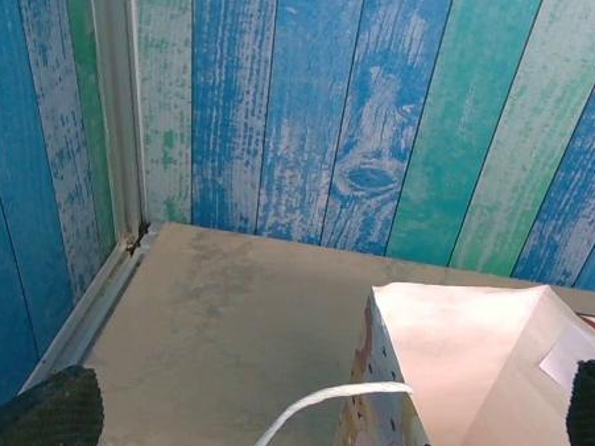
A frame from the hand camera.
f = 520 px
Find the depth of point (x=437, y=341). Answer: 32.7 cm
At what distance from the camera does point (x=81, y=275) appear? Answer: 65.7 cm
Estimate depth: point (x=195, y=331). Answer: 59.0 cm
